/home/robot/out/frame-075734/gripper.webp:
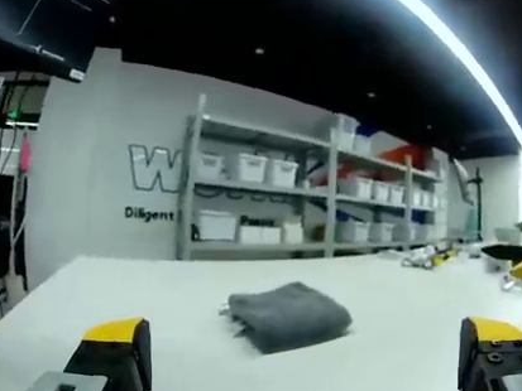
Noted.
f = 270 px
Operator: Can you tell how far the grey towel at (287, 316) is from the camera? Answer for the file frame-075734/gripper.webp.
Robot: Around 41 cm
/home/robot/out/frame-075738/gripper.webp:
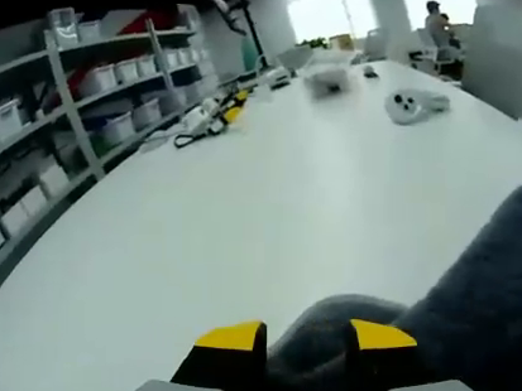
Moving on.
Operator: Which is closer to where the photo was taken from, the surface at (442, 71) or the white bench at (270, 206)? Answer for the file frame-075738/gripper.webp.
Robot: The white bench at (270, 206)
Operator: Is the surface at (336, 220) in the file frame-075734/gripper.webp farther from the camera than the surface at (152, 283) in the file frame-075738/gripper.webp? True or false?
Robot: True
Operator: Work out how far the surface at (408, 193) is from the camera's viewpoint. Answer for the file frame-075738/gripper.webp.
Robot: Around 24 cm
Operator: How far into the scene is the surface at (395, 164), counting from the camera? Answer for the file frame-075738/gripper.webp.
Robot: Around 29 cm
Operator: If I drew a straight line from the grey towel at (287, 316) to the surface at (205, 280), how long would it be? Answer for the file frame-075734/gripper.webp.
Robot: Around 46 cm
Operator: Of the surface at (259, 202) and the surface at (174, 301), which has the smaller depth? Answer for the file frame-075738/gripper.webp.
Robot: The surface at (174, 301)
